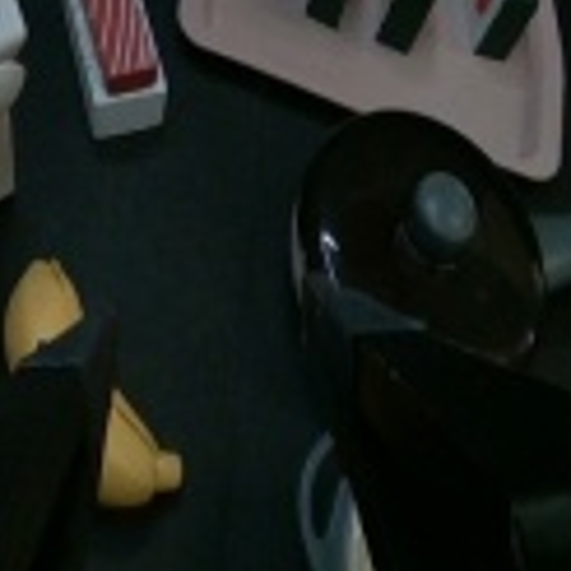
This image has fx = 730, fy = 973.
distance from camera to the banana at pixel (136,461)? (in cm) The estimated depth of the banana at pixel (136,461) from the camera is 30.7 centimeters.
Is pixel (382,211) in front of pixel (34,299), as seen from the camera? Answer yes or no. No
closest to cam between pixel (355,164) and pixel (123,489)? Of the two, pixel (355,164) and pixel (123,489), the one nearest the camera is pixel (123,489).
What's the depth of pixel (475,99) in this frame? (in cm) From the viewpoint of this photo, pixel (475,99) is 47.5 centimeters away.
